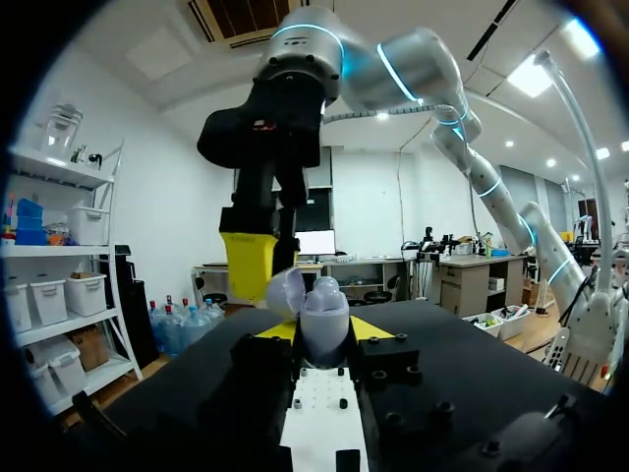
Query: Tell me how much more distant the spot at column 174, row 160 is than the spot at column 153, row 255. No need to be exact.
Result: around 0.3 m
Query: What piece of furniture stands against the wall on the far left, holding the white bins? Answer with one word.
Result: Shelf
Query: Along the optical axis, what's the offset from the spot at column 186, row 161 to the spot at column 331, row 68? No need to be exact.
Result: around -2.0 m
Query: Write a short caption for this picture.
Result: A wide-angle view of a robot arm over a dark table in a bright white room.
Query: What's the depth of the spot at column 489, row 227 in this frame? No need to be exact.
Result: around 2.7 m
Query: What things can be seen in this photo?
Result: There is a silver robot arm with blue light rings, a black and yellow gripper, a white container, a dark table, shelves with white bins, large water bottles and a desk with a screen.
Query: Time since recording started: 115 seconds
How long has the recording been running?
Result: The recording has been running for 115 seconds.
